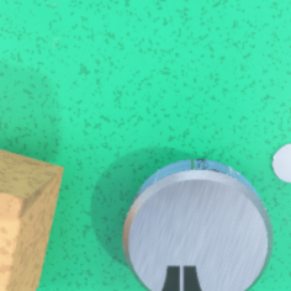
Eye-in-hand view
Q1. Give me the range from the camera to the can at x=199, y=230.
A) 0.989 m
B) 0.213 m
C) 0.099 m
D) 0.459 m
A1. B

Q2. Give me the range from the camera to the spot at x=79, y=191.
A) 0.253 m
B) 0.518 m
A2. A

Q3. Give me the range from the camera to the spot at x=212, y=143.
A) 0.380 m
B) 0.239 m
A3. B

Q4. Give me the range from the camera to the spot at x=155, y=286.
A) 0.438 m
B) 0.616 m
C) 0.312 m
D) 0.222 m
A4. D

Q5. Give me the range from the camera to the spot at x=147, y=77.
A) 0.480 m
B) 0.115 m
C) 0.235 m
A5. C

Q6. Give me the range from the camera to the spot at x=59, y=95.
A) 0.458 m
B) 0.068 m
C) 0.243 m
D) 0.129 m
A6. C

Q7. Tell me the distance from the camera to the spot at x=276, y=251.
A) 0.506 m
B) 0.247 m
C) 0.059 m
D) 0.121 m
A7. B

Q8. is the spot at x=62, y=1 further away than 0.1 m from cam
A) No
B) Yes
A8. B

